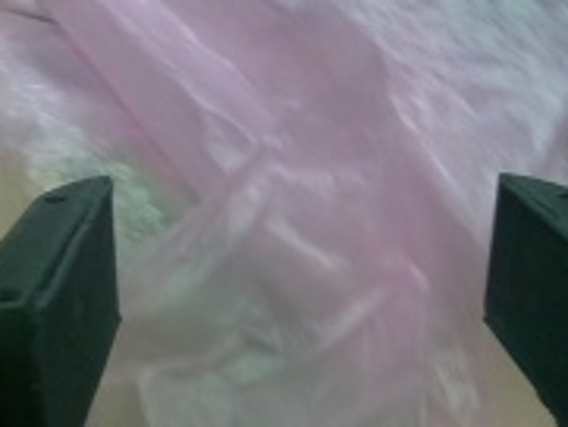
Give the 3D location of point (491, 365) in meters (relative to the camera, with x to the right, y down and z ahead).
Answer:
(0.044, 0.032, 0.151)

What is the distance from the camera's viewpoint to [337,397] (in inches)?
6.10

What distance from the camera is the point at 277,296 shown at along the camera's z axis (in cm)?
15.3

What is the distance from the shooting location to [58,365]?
74 mm

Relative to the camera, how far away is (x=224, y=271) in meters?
0.146

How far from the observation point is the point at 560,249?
87 millimetres

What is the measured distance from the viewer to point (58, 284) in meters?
0.074

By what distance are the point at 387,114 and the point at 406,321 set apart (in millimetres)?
47

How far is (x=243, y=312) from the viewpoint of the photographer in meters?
0.152

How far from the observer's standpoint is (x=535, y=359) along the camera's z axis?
94 mm

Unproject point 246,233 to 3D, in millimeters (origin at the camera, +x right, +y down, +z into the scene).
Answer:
(-8, 4, 146)

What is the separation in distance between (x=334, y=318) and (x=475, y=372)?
32 mm

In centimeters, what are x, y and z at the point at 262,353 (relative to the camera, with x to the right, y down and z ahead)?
(-0.5, 3.1, 15.5)

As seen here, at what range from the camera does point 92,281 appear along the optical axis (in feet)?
0.286
